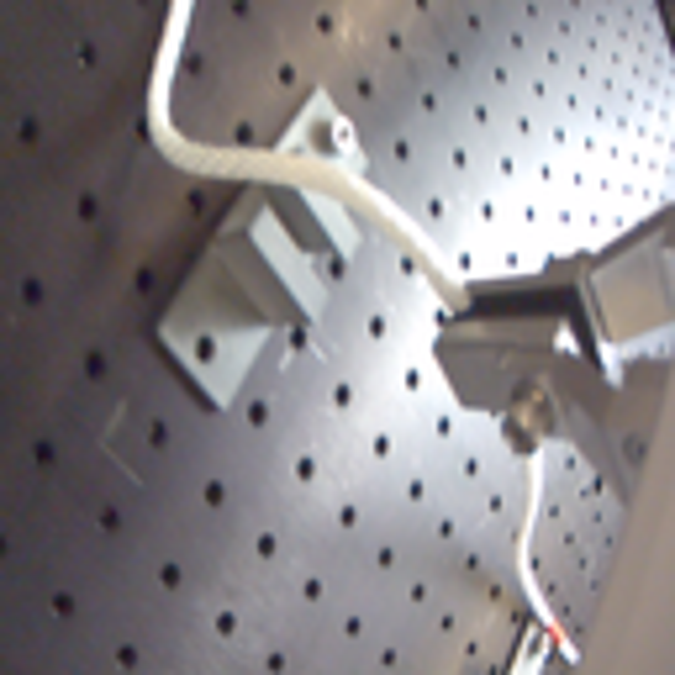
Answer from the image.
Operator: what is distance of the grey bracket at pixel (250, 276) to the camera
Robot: 16.3 cm
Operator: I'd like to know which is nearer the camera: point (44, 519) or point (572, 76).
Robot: point (44, 519)
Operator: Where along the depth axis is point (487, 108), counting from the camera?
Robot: 24.7 cm
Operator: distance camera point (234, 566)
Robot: 17.6 cm
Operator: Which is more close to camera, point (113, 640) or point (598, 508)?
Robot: point (113, 640)
